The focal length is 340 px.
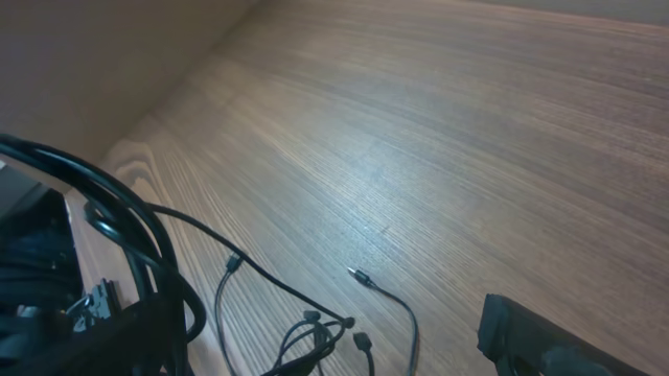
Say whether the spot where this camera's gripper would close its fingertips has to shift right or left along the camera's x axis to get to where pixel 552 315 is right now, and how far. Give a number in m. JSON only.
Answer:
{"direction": "right", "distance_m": 0.194}

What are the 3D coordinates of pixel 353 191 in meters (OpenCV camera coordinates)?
(0.030, 0.006, 0.452)

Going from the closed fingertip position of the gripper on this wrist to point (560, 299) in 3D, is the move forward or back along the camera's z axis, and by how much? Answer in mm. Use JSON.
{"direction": "forward", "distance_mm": 202}

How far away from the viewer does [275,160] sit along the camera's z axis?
55.1cm

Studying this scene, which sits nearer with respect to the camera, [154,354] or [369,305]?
[154,354]

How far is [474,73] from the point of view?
463 millimetres

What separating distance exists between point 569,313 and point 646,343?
0.049 metres

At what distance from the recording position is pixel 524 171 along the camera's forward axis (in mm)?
366

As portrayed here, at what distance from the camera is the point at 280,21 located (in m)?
0.784

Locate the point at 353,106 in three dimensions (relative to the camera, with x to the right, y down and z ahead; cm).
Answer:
(3.6, -12.9, 53.6)

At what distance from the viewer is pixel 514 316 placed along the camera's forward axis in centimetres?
8.1

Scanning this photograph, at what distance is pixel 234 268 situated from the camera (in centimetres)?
47.5

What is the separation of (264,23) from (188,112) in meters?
0.283

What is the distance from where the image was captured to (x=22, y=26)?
64.1cm

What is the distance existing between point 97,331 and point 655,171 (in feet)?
1.410

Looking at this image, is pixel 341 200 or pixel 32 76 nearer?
pixel 341 200

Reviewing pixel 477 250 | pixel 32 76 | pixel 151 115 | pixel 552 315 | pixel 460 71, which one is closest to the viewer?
pixel 552 315

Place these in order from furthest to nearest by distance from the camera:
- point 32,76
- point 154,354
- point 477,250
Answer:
point 32,76 → point 477,250 → point 154,354

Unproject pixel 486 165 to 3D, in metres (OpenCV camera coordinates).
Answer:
(0.179, -0.025, 0.390)

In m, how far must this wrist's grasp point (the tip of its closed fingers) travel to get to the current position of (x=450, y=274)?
0.286

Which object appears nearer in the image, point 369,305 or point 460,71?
point 369,305

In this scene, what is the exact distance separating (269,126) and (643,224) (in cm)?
51.1

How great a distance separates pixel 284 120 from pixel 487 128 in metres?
0.329

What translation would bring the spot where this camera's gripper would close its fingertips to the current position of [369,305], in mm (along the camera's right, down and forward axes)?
(42, 94, 273)

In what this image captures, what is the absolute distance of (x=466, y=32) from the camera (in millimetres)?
508

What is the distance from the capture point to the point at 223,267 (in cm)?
48.6

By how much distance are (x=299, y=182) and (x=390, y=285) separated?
8.24 inches
